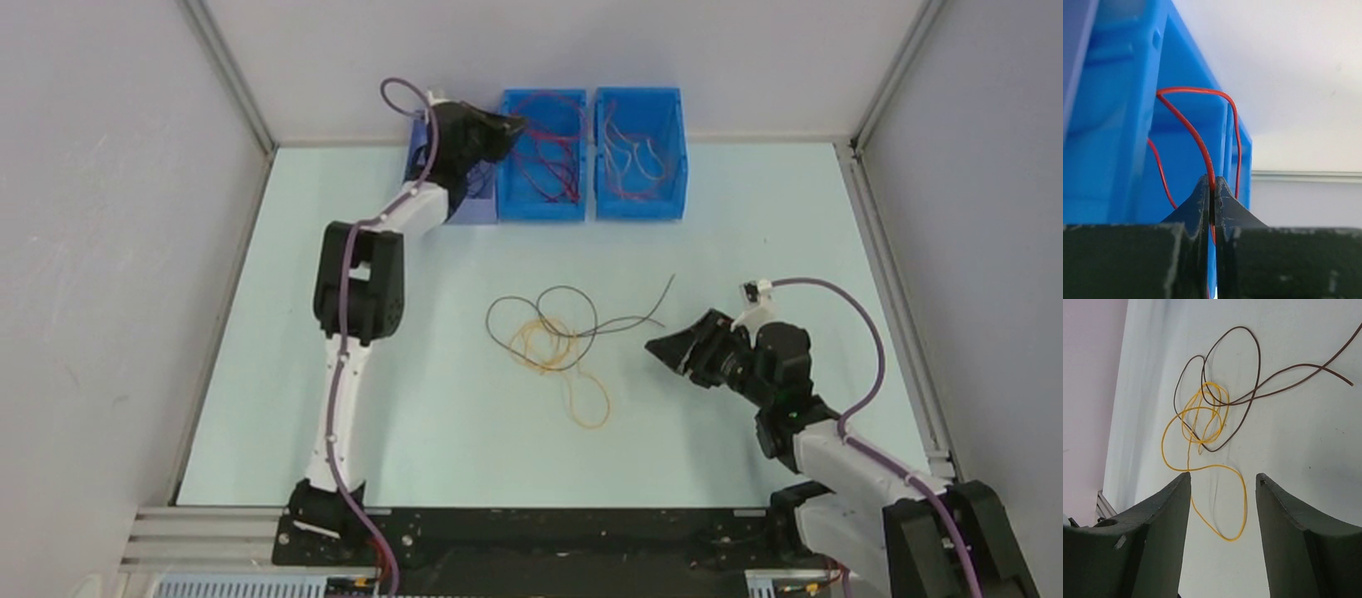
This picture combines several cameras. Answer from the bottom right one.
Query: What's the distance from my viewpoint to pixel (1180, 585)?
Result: 345 mm
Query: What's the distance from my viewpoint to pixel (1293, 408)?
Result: 218 mm
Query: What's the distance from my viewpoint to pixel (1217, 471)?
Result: 302 mm
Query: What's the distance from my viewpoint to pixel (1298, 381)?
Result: 216 mm
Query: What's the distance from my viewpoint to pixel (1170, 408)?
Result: 429 mm
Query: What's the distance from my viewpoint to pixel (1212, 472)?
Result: 309 mm
